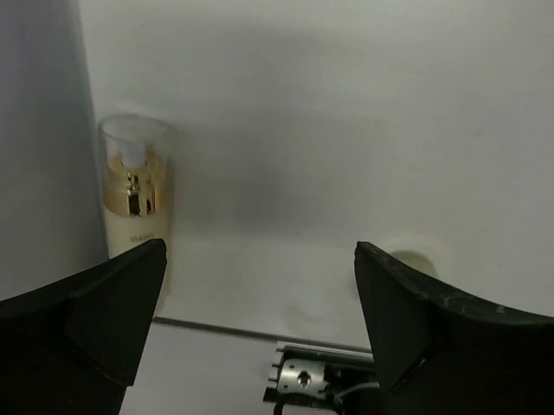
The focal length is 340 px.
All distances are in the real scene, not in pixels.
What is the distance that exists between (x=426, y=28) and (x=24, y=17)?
0.227 metres

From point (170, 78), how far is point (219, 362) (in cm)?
30.3

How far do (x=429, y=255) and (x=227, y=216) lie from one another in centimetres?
16.8

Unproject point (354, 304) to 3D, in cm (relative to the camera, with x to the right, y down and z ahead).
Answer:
(7.8, 8.7, 31.5)

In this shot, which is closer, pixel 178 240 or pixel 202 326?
pixel 178 240

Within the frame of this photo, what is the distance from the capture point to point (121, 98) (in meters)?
0.229

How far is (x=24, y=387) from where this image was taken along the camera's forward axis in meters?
0.068

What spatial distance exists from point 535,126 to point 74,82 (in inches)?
11.82

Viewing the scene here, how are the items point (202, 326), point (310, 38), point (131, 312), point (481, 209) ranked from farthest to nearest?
point (202, 326), point (481, 209), point (310, 38), point (131, 312)

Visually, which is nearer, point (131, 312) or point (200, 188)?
point (131, 312)

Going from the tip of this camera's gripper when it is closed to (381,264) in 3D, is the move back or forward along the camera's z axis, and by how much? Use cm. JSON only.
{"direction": "back", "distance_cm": 3.6}

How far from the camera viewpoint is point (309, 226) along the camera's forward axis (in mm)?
271

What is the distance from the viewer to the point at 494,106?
8.24 inches

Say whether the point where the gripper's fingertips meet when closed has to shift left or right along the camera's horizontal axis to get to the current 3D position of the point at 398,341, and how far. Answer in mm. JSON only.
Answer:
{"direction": "right", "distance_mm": 42}

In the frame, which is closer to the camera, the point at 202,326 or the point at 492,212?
the point at 492,212

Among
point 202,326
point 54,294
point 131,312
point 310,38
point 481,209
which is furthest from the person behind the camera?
point 202,326

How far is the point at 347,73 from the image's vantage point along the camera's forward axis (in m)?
0.207

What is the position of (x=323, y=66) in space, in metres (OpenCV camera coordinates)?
(0.032, -0.088, 0.206)

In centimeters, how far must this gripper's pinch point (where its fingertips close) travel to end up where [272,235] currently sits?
13.1

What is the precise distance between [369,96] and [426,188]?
0.082 metres

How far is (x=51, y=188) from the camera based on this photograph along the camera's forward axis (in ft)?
0.788

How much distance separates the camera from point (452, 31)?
189mm

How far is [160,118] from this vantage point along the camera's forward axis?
0.234 m

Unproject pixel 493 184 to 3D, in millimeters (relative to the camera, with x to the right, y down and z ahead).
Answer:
(158, -19, 238)

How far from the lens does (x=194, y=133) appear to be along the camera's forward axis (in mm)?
238

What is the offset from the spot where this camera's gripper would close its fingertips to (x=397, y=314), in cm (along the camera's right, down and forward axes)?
(4.2, 1.3, -5.2)

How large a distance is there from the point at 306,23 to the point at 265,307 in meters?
0.243
